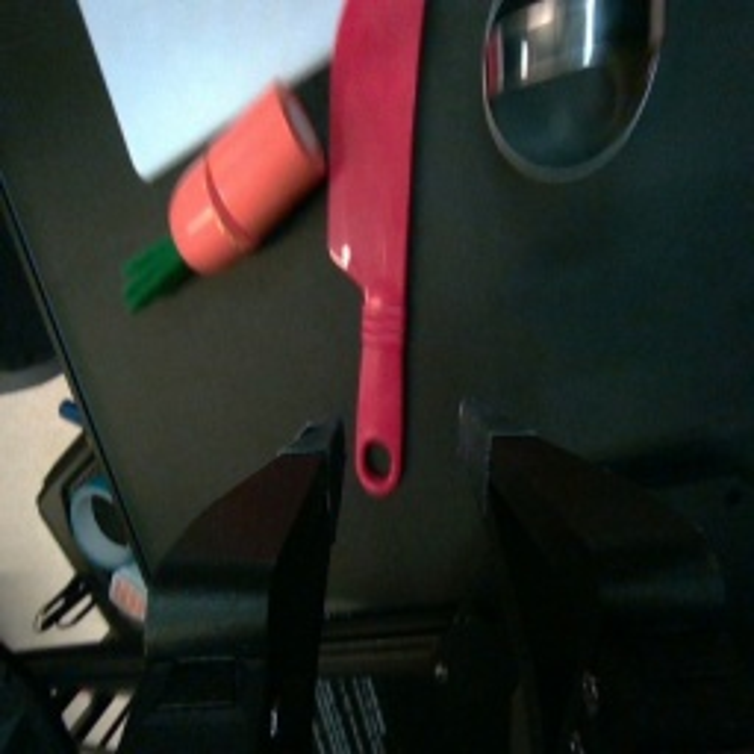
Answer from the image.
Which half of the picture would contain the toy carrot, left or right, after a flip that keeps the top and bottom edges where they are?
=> Right.
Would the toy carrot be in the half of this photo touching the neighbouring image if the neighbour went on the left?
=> Yes.
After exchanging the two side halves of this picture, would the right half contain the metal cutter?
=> No.
